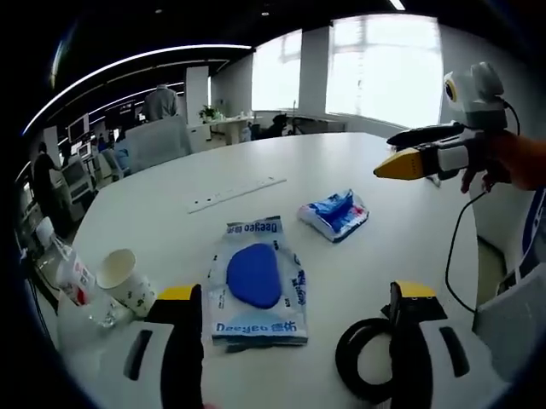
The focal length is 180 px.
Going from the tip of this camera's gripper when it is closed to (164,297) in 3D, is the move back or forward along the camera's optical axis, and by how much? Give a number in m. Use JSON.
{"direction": "back", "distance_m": 0.051}

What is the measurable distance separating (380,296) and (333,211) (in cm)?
18.5

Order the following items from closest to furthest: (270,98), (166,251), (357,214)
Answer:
(166,251) → (357,214) → (270,98)

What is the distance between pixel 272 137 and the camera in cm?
246.8

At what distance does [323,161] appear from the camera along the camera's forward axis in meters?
0.704

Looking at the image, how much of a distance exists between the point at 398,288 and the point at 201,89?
5.909m

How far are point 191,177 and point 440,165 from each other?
64.9cm

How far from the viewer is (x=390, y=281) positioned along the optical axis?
232 millimetres

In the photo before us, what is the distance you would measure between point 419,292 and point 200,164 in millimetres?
773

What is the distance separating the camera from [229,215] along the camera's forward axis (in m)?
0.374

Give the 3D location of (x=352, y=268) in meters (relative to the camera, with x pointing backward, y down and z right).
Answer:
(-0.258, 0.091, 0.097)

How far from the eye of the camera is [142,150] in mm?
794

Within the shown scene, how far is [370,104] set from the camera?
6.418 feet

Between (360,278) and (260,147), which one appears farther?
(260,147)

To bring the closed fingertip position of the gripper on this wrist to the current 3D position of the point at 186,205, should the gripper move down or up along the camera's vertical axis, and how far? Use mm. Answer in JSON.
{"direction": "up", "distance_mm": 61}

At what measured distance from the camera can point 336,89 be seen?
7.300ft

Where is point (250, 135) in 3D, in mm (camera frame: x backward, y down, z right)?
(-2386, -1059, -566)

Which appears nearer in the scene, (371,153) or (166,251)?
(166,251)

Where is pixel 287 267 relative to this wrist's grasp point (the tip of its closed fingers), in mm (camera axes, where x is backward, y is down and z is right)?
(-133, 34, -2)

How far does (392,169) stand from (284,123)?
2.583 metres

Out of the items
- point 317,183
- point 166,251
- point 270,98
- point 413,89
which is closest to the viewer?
point 166,251

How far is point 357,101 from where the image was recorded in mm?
2080

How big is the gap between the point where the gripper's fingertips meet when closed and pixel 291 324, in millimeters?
97

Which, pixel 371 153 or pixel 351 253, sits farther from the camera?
pixel 371 153

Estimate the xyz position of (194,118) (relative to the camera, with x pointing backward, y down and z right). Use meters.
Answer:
(-4.242, -2.687, -2.775)

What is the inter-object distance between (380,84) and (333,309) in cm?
257.9

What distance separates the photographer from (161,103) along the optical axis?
1574 millimetres
